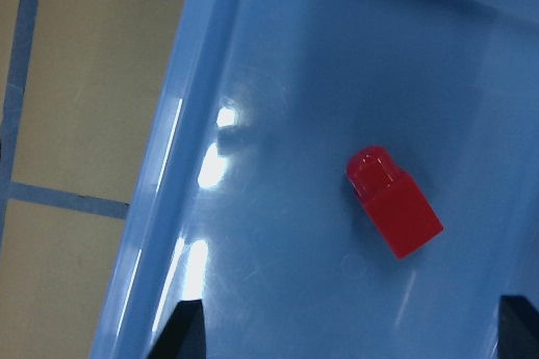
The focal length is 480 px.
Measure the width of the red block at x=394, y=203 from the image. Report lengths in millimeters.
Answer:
Best guess: 29 mm.
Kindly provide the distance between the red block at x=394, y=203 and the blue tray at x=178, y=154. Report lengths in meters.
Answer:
0.114 m
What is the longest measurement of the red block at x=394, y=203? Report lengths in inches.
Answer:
That's around 2.3 in.
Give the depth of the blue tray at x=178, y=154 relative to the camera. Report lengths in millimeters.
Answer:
246 mm or so.
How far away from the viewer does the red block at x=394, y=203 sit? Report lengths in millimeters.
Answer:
About 248 mm.
